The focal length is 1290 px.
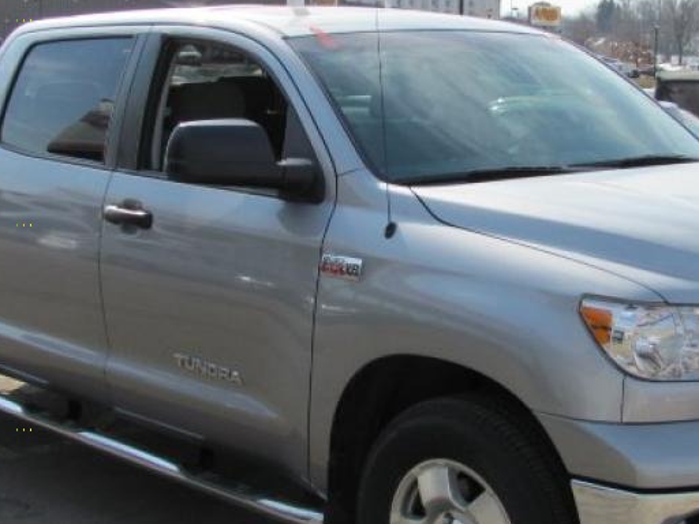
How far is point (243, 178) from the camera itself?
408 cm

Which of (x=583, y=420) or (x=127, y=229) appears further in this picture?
(x=127, y=229)

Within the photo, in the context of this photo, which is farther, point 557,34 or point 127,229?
point 557,34

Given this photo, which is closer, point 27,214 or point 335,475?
point 335,475

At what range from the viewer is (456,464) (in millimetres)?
3644

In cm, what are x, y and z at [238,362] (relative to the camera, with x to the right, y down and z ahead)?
(-37, 33, 434)

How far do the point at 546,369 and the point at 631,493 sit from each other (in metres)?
0.39

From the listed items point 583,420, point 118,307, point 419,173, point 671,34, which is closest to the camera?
point 583,420

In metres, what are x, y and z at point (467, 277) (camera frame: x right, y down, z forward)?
(0.33, 0.04, 3.61)

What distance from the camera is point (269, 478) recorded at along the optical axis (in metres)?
4.55

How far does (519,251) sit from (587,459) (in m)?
0.61

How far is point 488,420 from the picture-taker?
3545 millimetres

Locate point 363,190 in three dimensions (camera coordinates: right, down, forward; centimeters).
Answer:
(5, -22, 402)

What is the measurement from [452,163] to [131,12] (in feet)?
5.82

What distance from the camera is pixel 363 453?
414 centimetres

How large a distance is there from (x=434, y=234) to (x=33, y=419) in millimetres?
2384

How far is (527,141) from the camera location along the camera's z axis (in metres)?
4.41

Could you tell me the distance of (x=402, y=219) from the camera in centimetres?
387

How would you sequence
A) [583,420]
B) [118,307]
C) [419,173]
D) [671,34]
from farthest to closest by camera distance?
[671,34], [118,307], [419,173], [583,420]

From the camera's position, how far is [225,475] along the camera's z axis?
4.63 meters

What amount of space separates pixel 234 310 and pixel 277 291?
9.1 inches

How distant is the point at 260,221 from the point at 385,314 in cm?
67

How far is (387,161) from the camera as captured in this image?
411 cm
